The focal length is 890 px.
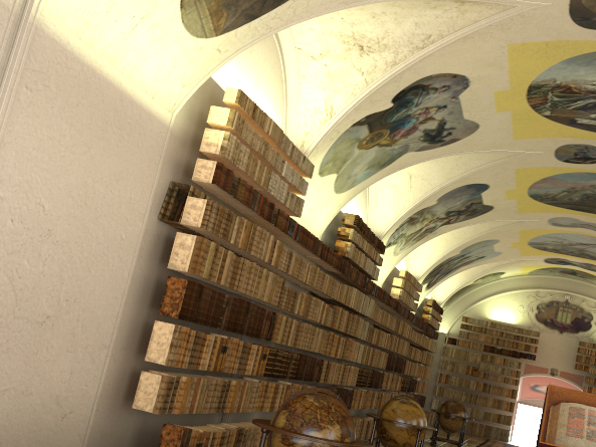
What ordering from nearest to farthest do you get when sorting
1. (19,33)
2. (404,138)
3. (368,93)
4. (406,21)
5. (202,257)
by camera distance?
(19,33), (202,257), (406,21), (368,93), (404,138)

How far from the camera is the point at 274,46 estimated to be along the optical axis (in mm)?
14043

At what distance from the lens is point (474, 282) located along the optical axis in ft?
125

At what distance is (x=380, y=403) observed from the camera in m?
26.0

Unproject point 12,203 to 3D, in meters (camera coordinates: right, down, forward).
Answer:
(-2.53, -0.18, 8.20)

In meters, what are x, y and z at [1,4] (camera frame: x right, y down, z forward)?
(-2.47, -1.83, 7.67)

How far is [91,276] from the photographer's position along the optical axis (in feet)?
32.1

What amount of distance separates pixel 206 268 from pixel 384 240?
12.3 meters

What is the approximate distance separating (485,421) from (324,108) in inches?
1040

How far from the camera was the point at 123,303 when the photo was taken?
1058 centimetres

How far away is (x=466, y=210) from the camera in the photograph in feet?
81.5

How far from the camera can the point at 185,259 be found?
11.0 meters

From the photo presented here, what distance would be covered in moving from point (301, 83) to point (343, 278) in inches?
237

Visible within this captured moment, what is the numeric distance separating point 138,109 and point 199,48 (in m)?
1.10

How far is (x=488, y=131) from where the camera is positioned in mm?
18225

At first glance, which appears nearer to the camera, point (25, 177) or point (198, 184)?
point (25, 177)

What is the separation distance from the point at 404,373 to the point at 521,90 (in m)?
15.5

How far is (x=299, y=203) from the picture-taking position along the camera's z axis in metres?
14.6

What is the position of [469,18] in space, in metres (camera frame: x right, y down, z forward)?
(2.55, -3.05, 13.04)

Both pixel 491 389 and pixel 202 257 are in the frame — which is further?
pixel 491 389

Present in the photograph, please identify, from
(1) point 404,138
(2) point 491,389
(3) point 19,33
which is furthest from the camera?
(2) point 491,389

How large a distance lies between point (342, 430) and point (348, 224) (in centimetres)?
1006
